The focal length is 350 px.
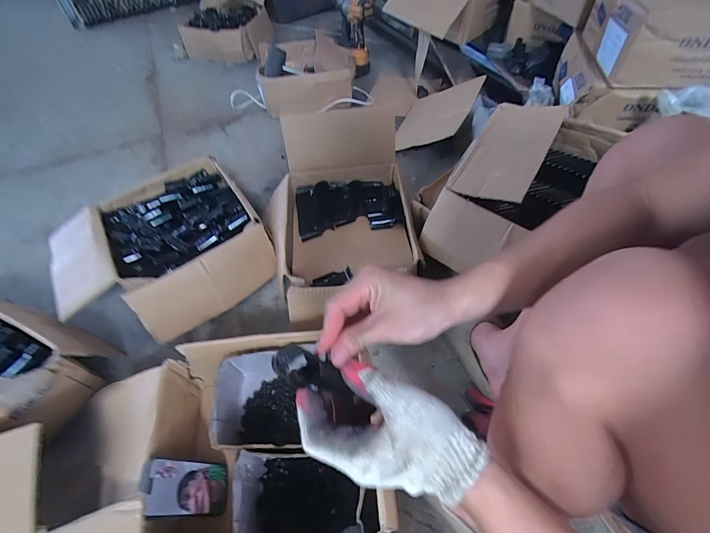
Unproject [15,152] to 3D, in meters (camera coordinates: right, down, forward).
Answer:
(-1.231, -0.414, 1.254)

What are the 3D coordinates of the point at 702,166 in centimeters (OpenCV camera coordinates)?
(30.2, -8.7, 30.1)

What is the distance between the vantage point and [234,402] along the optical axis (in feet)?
2.051

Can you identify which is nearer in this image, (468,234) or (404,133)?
(468,234)

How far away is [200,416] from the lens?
63.2 centimetres

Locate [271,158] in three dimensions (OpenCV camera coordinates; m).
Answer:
(-0.282, -0.364, 1.168)

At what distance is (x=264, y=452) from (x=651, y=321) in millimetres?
501

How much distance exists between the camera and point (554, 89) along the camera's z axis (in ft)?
3.068

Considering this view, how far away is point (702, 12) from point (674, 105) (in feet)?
0.510

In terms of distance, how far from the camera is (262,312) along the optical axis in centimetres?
77.9

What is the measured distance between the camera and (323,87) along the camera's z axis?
4.033ft

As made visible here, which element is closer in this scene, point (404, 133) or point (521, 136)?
point (521, 136)

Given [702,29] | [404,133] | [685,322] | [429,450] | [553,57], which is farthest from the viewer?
[404,133]

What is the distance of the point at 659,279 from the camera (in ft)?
0.742

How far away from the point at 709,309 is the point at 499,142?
0.567 m

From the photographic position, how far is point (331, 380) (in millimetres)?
298

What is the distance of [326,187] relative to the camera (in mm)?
878

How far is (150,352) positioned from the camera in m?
0.733

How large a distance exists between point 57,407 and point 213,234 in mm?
417

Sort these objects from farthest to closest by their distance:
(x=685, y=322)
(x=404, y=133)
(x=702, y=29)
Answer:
(x=404, y=133)
(x=702, y=29)
(x=685, y=322)

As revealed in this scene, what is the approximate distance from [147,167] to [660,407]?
1.356 m

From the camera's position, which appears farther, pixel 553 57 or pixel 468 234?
pixel 553 57

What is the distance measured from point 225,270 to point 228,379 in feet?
0.805
